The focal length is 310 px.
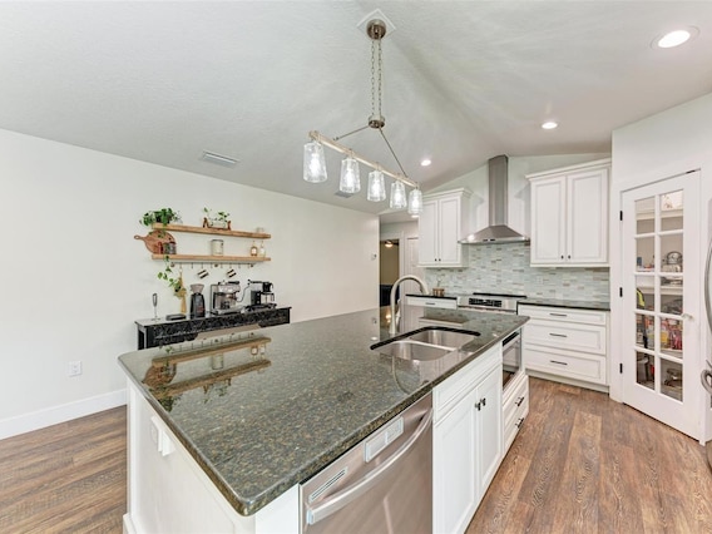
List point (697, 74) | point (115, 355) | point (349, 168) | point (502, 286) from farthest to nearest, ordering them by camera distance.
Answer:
point (502, 286)
point (115, 355)
point (697, 74)
point (349, 168)

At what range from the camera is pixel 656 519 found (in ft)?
5.01

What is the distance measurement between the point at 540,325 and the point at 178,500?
3668 millimetres

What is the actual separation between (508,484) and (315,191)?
155 inches

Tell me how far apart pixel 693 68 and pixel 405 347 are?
264 cm

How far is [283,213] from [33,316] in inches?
106

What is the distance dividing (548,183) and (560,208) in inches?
13.5

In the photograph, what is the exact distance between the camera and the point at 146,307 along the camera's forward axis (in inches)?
129

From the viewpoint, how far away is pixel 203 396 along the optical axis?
1.02m

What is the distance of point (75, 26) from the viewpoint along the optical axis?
1.82 meters

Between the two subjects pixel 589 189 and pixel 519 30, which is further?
pixel 589 189

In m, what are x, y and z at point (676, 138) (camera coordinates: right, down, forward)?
(2.63, -1.05, 2.39)

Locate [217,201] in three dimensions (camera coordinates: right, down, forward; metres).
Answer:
(-1.63, -0.78, 3.80)

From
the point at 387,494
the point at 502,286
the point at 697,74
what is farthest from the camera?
the point at 502,286

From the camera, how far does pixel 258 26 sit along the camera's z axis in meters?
1.93

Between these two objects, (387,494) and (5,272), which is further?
(5,272)

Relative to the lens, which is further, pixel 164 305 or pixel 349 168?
pixel 164 305

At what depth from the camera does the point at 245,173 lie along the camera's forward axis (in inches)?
147

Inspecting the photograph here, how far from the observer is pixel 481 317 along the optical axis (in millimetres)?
2315

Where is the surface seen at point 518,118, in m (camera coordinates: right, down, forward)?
(1.61, -1.46, 2.97)

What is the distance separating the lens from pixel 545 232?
3.64 metres

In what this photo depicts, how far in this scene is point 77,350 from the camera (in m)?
2.93

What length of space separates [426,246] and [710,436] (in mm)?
3565
